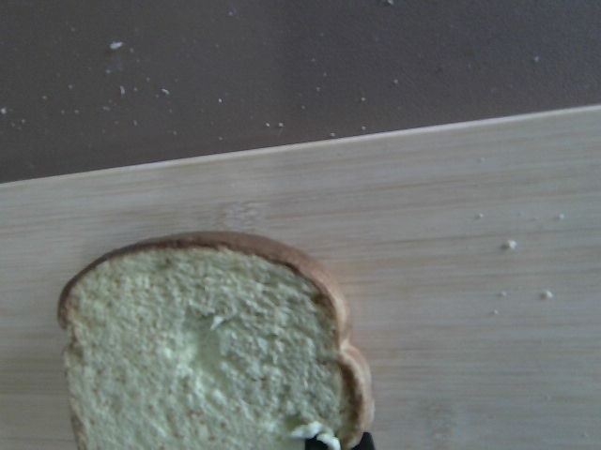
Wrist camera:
Q: For this image, determine the depth of pixel (341, 202). In cm, please.
A: 14.9
Q: For this image, determine the depth of pixel (150, 183). In cm, please.
A: 16.2
Q: For this image, determine the depth of pixel (54, 138). In cm, please.
A: 18.4
Q: For this image, determine the depth of pixel (161, 44). In cm, please.
A: 16.8
Q: For this image, determine the depth of pixel (151, 302). In cm, please.
A: 14.8
Q: For this image, determine the depth of pixel (520, 258). In cm, please.
A: 14.0
Q: Report the depth value at pixel (261, 148). In cm, please.
A: 16.7
